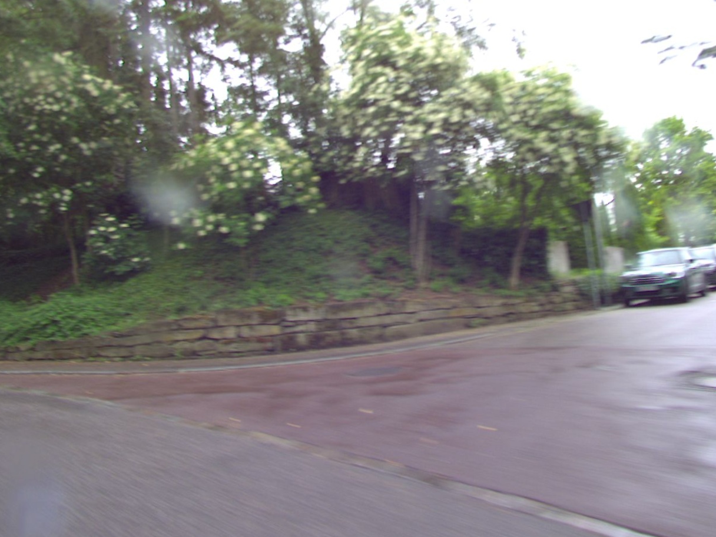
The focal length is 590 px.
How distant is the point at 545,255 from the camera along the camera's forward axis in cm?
1595

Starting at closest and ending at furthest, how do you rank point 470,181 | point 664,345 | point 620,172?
point 664,345, point 470,181, point 620,172

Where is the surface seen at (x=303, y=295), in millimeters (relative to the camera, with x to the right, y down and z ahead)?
(-1093, 526, 12269)

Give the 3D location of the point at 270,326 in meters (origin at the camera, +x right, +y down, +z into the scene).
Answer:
(-1.62, 1.05, 11.32)

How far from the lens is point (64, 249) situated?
17431 millimetres

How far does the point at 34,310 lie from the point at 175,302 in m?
2.76

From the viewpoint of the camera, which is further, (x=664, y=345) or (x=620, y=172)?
(x=620, y=172)

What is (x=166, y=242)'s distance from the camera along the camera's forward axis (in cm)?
1534

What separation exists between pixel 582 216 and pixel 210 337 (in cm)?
1356

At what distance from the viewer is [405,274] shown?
13655 millimetres

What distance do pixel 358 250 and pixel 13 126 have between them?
813 centimetres

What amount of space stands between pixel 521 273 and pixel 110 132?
12.2 m

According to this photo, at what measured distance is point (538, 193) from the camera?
52.2 feet

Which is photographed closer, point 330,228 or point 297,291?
point 297,291

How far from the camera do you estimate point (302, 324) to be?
11.4m

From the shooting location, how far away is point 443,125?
12262mm

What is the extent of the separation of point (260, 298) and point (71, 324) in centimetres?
357

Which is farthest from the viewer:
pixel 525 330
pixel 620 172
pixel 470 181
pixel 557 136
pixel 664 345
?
pixel 620 172

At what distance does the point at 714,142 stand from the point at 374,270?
132ft

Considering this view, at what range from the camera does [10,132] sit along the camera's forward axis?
43.4 ft

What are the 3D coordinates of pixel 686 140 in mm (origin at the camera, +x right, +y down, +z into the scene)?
(23292, -8791, 39640)

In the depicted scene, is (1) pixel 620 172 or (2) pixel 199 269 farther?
(1) pixel 620 172

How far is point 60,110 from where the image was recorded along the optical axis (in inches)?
530
